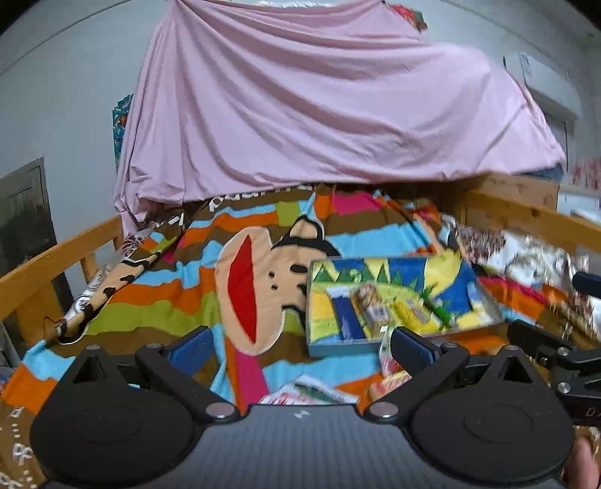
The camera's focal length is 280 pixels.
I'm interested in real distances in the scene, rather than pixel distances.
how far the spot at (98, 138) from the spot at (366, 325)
about 127.4 centimeters
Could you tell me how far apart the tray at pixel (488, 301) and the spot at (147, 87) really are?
about 117.6 centimeters
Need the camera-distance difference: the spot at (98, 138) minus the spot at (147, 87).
about 16.5 centimeters
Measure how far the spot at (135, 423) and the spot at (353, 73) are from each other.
about 93.2 centimeters
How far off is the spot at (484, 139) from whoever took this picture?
about 67.3 centimeters
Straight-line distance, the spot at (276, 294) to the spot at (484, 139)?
about 77.4 centimeters
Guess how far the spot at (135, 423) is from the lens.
about 4.7 centimeters
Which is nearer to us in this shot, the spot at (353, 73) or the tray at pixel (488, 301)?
the tray at pixel (488, 301)
